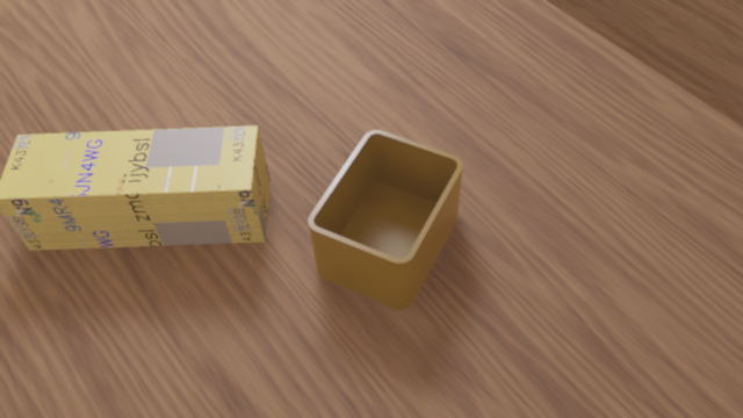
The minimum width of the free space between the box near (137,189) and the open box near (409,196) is 5 centimetres.
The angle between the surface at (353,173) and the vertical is 0°.
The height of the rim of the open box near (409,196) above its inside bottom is 6 centimetres.
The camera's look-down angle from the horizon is 53°.
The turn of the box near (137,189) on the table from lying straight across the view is 1°.
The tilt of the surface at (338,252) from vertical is 0°.
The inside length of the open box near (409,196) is 11 centimetres.
